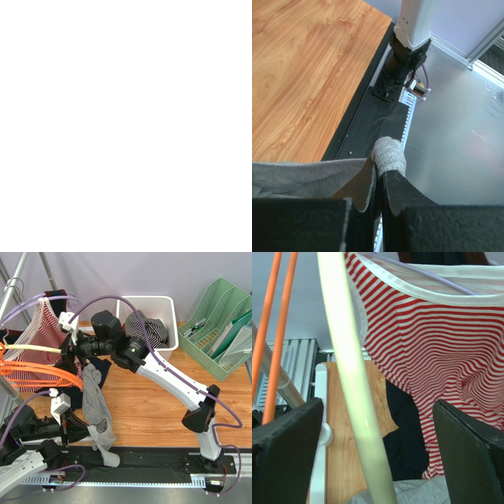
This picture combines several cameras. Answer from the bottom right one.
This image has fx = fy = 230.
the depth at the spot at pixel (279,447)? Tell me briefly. I'd say 3 inches.
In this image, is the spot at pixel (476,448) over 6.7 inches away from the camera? No.
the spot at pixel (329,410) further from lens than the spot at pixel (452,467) Yes.
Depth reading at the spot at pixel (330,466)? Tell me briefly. I'd estimate 19 inches.
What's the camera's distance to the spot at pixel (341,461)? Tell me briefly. The spot at pixel (341,461) sits about 20 inches away.
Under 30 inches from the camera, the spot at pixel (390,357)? Yes.
